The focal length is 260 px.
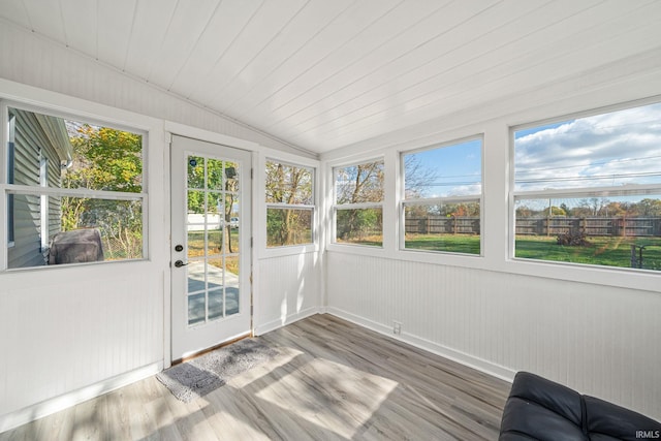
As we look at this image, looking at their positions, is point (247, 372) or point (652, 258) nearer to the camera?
point (652, 258)

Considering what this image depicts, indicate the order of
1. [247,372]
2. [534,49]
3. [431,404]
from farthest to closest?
1. [247,372]
2. [431,404]
3. [534,49]

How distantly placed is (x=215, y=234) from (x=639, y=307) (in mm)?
3359

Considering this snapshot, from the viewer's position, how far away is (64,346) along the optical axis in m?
1.85

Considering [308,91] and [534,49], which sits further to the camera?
[308,91]

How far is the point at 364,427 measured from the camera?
1695 mm

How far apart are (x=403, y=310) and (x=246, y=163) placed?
239 centimetres

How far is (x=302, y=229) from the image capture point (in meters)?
3.57

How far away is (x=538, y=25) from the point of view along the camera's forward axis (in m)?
1.37

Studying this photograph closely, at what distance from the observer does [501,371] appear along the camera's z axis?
219 centimetres

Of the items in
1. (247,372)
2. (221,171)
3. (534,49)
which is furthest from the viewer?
(221,171)

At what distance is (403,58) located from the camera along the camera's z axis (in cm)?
168

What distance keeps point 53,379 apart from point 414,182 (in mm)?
3428

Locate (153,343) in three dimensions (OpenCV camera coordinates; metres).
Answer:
(-1.54, 1.07, 2.25)

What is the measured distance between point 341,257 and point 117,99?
2.81 metres

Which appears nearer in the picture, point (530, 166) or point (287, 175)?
point (530, 166)

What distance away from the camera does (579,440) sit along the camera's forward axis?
3.51 ft

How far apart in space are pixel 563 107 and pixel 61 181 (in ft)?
12.2

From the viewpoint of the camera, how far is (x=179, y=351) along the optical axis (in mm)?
2416

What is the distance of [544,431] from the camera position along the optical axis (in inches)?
42.9

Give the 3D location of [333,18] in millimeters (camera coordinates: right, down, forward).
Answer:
(14, -1104, 1415)

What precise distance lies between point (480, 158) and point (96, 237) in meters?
3.32

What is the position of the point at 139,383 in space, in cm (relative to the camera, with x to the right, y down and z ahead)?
(-155, 133, 212)
